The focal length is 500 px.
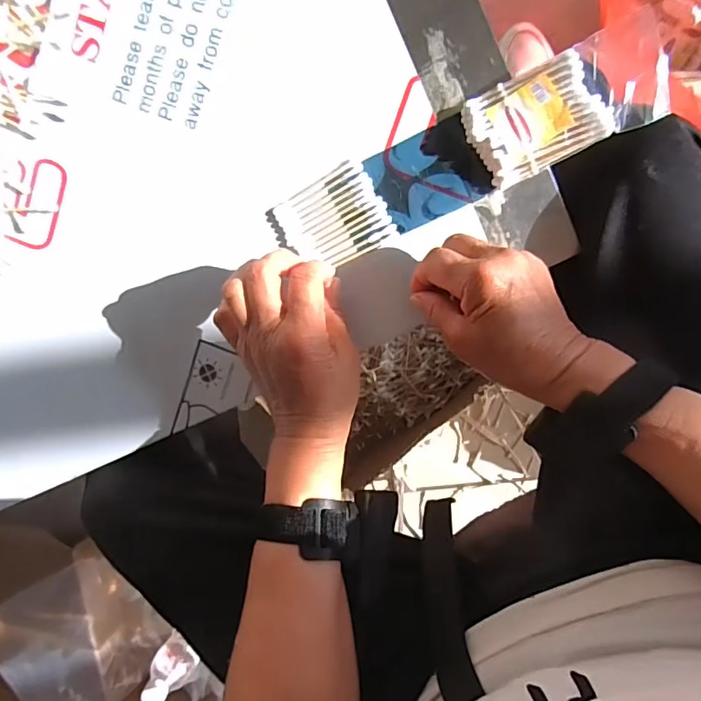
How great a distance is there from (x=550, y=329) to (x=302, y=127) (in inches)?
8.84

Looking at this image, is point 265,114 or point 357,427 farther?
point 357,427

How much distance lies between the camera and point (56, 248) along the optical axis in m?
0.398

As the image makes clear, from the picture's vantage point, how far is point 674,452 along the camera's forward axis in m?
0.254

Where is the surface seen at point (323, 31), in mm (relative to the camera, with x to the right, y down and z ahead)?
(-19, -227, 351)

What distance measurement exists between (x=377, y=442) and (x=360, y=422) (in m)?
0.045

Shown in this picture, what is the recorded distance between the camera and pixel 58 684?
0.861 meters

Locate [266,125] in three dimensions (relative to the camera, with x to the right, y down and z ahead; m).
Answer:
(-0.061, -0.165, 0.363)

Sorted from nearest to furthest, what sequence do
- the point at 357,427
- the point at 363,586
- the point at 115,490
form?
1. the point at 363,586
2. the point at 115,490
3. the point at 357,427

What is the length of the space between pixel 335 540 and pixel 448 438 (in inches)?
22.37

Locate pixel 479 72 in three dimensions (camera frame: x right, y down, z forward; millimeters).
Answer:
(89, -192, 339)

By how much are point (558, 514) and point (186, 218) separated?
0.346 meters

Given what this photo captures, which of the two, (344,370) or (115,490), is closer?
(344,370)

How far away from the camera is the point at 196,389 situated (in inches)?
15.76

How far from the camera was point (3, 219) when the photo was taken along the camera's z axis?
0.393m

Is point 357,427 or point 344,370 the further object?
point 357,427

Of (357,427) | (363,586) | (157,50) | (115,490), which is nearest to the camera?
(363,586)

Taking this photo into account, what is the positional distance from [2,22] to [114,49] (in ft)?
0.267

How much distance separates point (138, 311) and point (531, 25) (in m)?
0.671

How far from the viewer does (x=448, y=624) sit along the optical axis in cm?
31.5

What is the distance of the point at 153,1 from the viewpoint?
35.6 cm

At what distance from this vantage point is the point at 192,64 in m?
0.362

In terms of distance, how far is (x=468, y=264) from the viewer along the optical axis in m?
0.288
